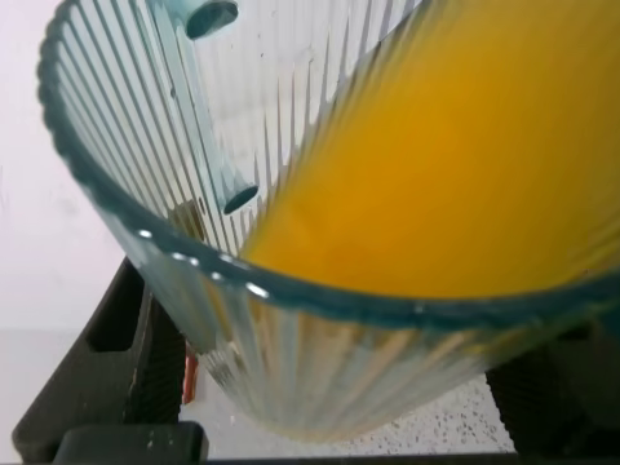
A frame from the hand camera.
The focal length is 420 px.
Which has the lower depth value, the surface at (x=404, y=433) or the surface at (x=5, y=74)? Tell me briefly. Pretty sure it's the surface at (x=404, y=433).
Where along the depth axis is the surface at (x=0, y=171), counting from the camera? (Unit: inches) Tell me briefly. Approximately 20.2 inches.
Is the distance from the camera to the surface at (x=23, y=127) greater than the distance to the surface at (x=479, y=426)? Yes
